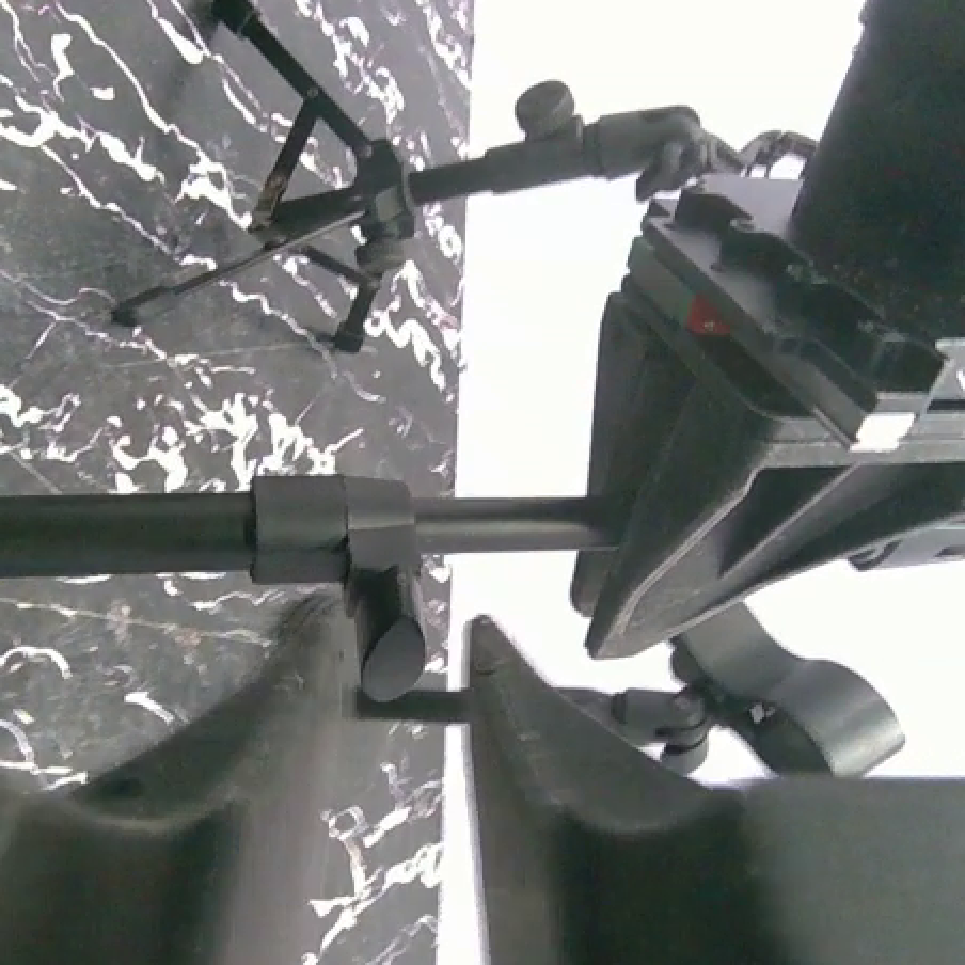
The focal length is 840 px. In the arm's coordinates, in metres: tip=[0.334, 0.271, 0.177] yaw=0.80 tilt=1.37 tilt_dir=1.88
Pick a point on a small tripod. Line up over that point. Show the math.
Small tripod: at (665, 144)
Where the gripper would land: (388, 632)
Error right in the image ~ 0.149 m
Error up in the image ~ 0.181 m
Image right, in the arm's axes = (cos(yaw), sin(yaw)) = (cos(0.80), sin(0.80)) = (0.697, 0.717)
Image up, in the arm's axes = (-sin(yaw), cos(yaw)) = (-0.717, 0.697)
Move = error right * image right + error up * image up = 0.149 * (0.697, 0.717) + 0.181 * (-0.717, 0.697) = (-0.026, 0.233) m
Goal = tip + move = (0.334, 0.271) + (-0.026, 0.233) = (0.308, 0.504) m
Length of the move = sqrt((-0.026)**2 + 0.233**2) = 0.234 m
Lined up before moving (within 0.02 m)? 0.234 >= 0.02, so no
